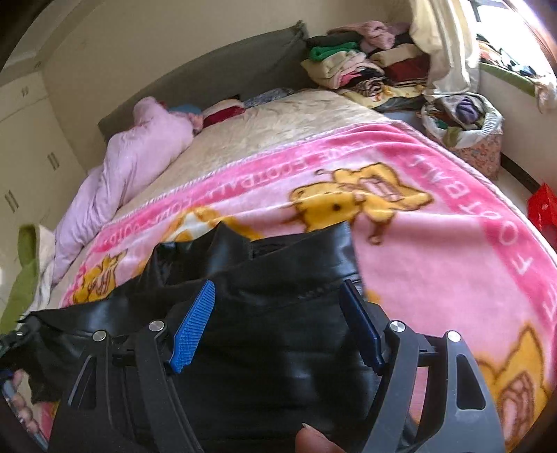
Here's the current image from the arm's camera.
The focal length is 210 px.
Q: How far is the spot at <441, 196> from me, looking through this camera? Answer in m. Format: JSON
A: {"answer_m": 0.238}
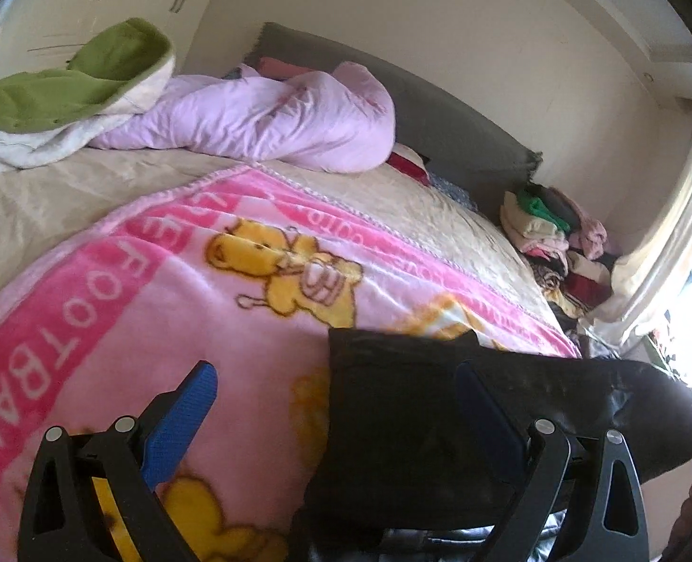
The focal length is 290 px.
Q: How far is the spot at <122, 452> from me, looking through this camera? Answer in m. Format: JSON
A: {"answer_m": 0.048}
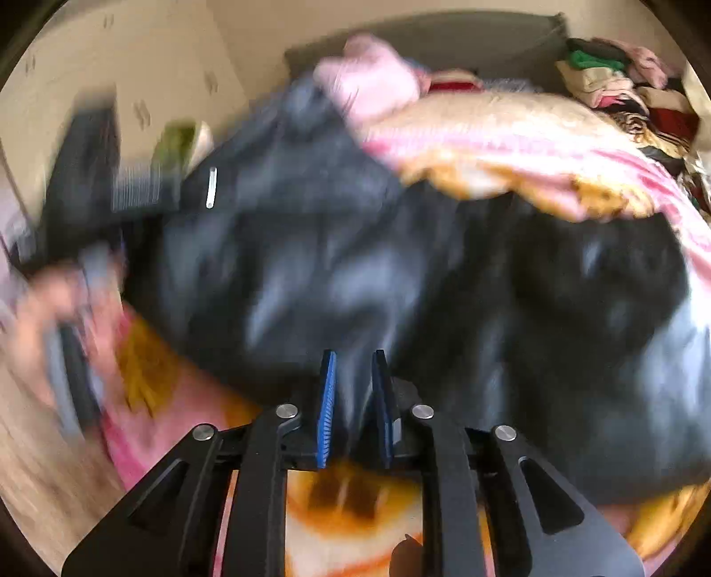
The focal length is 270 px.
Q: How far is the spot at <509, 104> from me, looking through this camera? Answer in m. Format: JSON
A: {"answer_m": 0.768}
